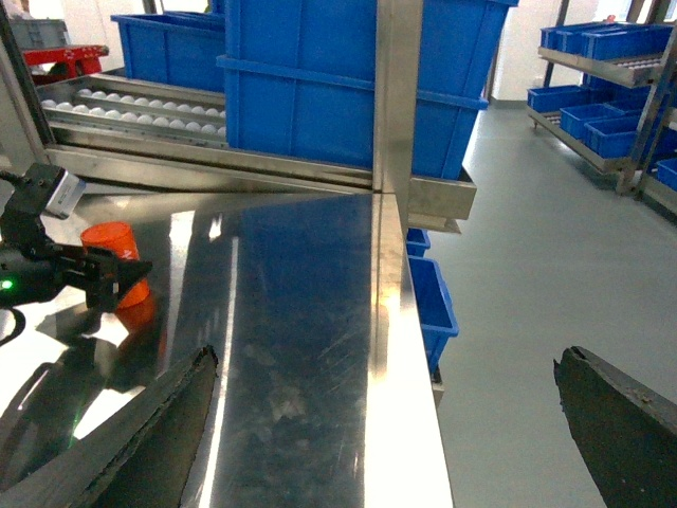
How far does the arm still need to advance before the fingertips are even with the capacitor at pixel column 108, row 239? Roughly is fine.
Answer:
approximately 29 centimetres
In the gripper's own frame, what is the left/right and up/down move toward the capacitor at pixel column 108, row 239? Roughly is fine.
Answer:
left by 25 centimetres and down by 12 centimetres
